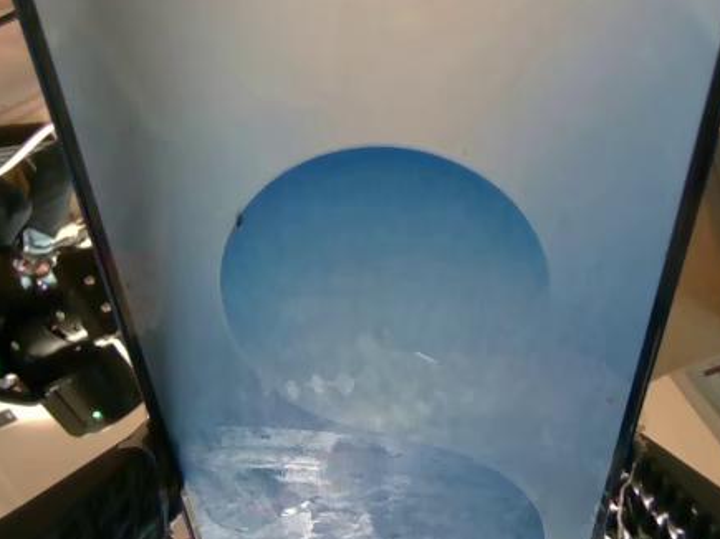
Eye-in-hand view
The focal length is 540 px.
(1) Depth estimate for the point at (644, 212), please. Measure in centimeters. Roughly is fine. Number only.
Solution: 6
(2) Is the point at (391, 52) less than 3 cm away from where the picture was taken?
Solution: no
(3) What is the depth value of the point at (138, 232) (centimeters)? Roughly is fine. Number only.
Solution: 7
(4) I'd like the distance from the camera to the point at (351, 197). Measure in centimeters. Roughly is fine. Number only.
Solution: 7
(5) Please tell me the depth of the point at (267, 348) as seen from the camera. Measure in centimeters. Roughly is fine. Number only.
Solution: 8
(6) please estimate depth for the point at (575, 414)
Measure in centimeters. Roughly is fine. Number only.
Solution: 8
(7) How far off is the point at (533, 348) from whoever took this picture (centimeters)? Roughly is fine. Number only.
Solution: 8
